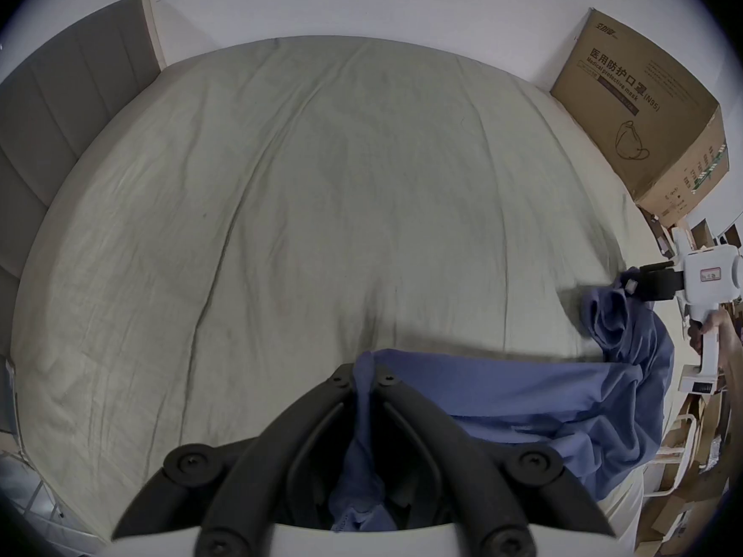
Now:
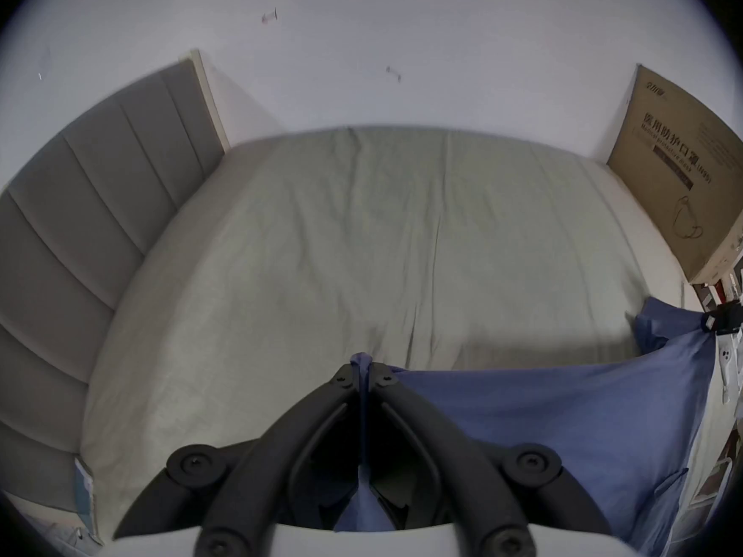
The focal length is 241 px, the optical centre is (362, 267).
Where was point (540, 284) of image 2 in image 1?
[426, 125]
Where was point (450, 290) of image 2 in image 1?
[320, 120]
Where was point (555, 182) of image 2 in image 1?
[473, 79]
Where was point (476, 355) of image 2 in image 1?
[333, 162]
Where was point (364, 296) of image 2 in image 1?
[237, 129]
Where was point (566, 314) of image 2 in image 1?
[456, 150]
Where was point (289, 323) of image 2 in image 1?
[171, 158]
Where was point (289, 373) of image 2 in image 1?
[158, 192]
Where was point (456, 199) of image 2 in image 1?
[353, 73]
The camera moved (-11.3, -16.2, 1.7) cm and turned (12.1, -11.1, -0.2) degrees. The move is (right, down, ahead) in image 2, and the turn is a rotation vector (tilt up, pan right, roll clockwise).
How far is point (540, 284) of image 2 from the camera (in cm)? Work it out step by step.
Match in image 1: (426, 125)
Lens distortion: too large to triangulate
Estimated depth ≈ 29.5 cm
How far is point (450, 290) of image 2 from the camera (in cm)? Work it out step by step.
Match in image 1: (320, 120)
Lens distortion: too large to triangulate
Estimated depth ≈ 30.3 cm
